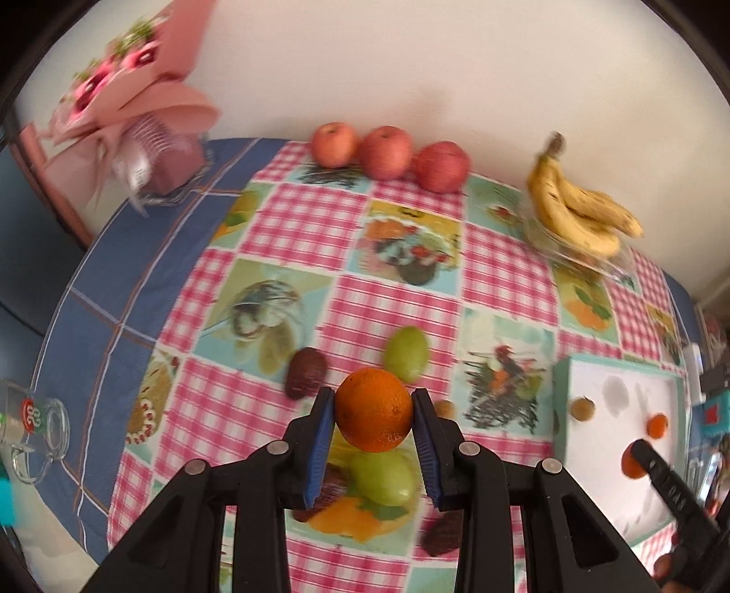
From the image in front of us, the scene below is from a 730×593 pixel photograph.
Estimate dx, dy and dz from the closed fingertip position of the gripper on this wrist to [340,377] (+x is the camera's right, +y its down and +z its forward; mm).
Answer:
(-25, 13, 103)

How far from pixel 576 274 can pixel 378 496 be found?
360 mm

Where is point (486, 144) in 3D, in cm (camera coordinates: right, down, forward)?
(17.4, -26.5, 33.2)

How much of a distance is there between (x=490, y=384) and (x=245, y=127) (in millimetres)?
545

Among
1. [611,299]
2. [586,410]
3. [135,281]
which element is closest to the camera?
[586,410]

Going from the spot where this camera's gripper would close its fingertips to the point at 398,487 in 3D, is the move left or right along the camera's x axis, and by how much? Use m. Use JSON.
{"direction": "right", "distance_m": 0.020}

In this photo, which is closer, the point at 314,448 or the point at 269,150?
the point at 314,448

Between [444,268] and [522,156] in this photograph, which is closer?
[444,268]

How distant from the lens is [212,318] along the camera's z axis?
248 mm

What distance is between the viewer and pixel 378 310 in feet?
0.859

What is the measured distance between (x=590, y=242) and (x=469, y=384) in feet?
0.769

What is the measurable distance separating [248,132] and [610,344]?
652 mm

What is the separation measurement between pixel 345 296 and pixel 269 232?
12.2 centimetres

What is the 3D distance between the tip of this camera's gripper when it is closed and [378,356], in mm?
114

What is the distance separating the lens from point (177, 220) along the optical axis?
303 millimetres

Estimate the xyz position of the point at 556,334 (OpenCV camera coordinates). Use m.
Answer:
(0.205, 0.014, 0.259)

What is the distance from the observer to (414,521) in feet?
0.604

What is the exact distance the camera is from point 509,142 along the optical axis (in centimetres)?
31.6

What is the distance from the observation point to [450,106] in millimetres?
298

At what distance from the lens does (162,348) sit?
0.229 meters

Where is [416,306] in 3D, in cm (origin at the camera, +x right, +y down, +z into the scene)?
(4.5, -1.4, 26.5)

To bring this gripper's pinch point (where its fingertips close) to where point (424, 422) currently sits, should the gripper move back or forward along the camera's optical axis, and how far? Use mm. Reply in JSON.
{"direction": "back", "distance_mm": 42}

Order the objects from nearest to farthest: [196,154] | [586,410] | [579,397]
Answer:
[586,410] → [579,397] → [196,154]

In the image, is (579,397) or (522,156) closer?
(579,397)

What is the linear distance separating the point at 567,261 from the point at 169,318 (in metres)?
0.489

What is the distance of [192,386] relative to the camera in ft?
0.714

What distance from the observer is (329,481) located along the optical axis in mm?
172
